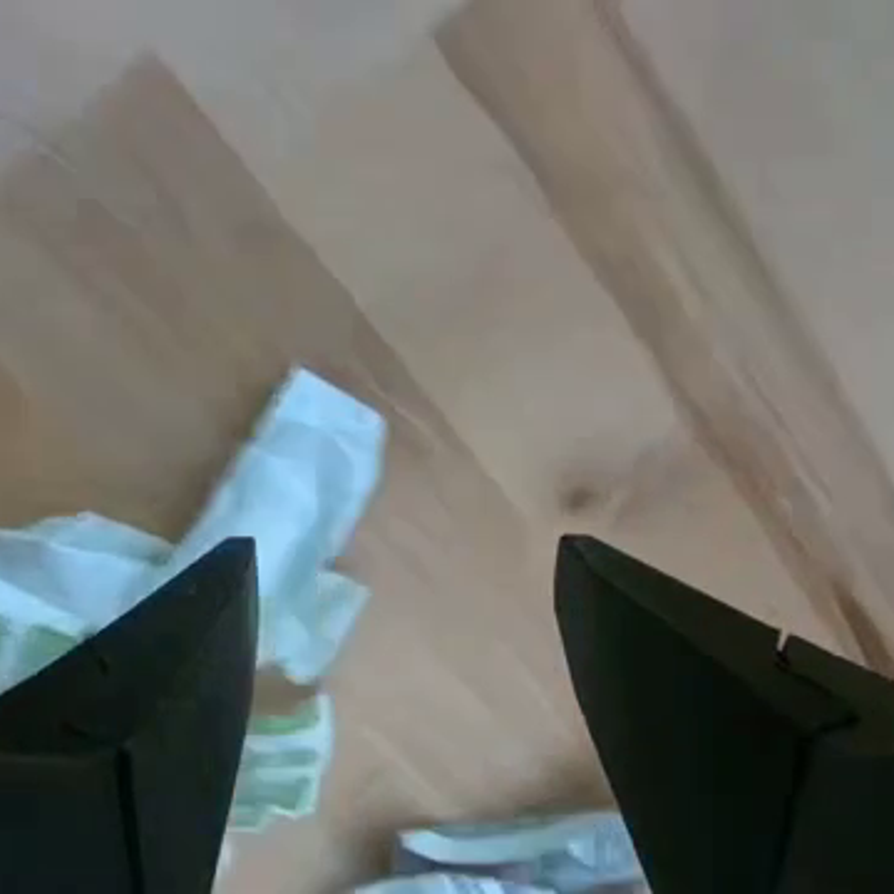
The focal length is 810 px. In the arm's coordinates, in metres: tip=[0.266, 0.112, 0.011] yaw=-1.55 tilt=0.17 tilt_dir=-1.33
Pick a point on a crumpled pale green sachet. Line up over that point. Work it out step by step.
Crumpled pale green sachet: at (294, 507)
Spot straight below the gripper: (396, 514)
Offset right in the picture ≈ -0.016 m
Offset up in the picture ≈ 0.004 m
Picture right, in the arm's axes = (cos(yaw), sin(yaw)) = (cos(-1.55), sin(-1.55)) = (0.021, -1.000)
Picture up, in the arm's axes = (-sin(yaw), cos(yaw)) = (1.000, 0.021)
Move = offset right × picture right + offset up × picture up = -0.016 × (0.021, -1.000) + 0.004 × (1.000, 0.021) = (0.004, 0.016) m
Target = tip + move = (0.266, 0.112) + (0.004, 0.016) = (0.270, 0.128) m
Length of the move = √(0.004² + 0.016²) = 0.016 m
Already lined up (within 0.02 m)? 0.016 < 0.02, so yes
